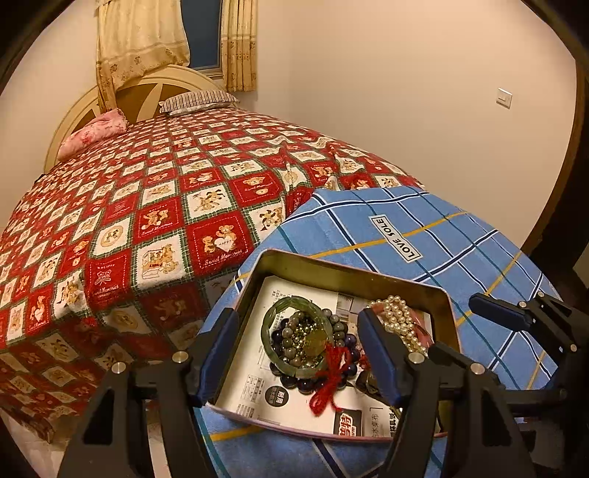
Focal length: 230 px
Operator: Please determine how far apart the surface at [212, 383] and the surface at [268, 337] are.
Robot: 3.9 inches
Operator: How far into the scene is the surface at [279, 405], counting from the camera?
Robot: 5.9 inches
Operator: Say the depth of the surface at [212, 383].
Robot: 2.9 inches
